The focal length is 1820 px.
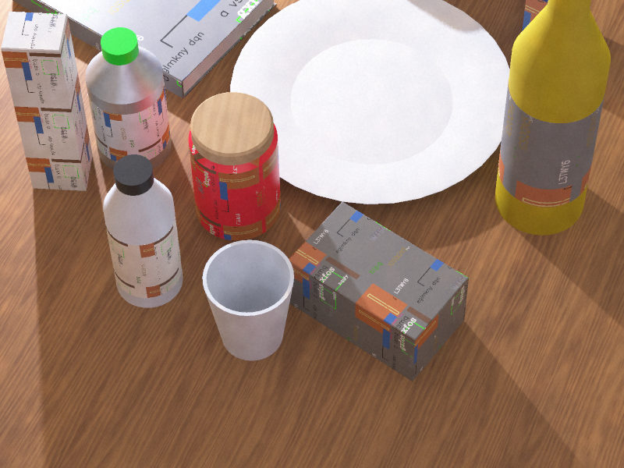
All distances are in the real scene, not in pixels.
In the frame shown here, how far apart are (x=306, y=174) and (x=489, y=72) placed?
19.8cm

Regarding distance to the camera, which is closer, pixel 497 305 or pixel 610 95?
pixel 497 305

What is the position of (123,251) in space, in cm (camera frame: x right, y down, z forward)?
(-14.9, 1.4, 143.3)

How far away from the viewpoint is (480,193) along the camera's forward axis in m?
1.557

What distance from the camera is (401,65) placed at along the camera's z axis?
1636 millimetres

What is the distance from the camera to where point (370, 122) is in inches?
62.94

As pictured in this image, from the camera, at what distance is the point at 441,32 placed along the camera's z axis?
164.8 centimetres

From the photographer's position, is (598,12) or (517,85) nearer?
(517,85)

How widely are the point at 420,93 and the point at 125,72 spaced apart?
0.280 m

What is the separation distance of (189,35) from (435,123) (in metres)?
0.237

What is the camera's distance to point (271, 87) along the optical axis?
1615 millimetres

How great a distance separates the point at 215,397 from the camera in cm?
144.3

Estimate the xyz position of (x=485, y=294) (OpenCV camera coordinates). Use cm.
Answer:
(14.3, 5.0, 149.7)

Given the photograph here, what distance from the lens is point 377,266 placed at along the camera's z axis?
143.8 centimetres

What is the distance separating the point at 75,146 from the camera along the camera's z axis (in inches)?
59.53

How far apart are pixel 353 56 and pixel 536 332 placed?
0.327 meters

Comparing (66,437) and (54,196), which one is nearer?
(66,437)
